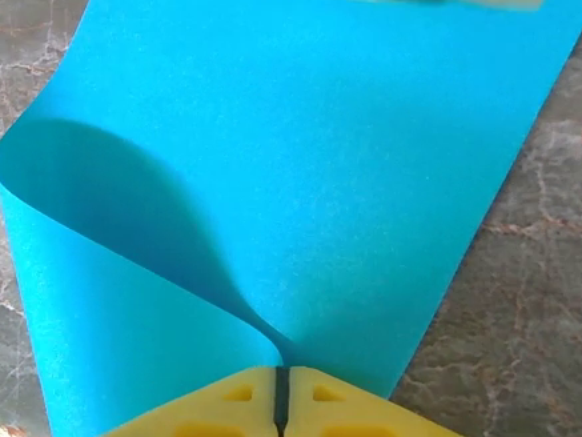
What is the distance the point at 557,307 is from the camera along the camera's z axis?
0.081 m

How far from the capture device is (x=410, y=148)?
88 mm

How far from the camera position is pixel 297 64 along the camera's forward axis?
0.095 metres

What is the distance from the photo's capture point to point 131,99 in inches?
4.23

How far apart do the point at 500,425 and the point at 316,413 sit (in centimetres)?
3.2

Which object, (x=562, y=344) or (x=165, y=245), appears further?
(x=165, y=245)

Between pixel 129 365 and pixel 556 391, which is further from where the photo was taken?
pixel 129 365

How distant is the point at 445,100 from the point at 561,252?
0.098 ft

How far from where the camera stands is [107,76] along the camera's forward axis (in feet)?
0.359

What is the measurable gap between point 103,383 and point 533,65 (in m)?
0.099

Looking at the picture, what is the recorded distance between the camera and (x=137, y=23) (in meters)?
0.107

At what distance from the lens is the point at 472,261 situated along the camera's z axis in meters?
0.085

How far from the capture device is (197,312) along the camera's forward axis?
0.331 feet

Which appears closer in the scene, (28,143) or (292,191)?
(292,191)

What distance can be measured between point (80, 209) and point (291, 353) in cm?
5.4

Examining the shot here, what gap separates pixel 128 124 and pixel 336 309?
0.187 feet

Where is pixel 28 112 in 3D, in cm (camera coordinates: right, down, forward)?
(-6.0, -2.4, 11.8)

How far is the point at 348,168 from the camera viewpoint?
9.2 centimetres

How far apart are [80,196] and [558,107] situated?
0.093 meters

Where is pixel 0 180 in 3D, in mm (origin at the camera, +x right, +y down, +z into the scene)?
(-66, -9, 118)

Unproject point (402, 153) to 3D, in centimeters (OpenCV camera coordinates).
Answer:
(1.9, -1.1, 8.8)
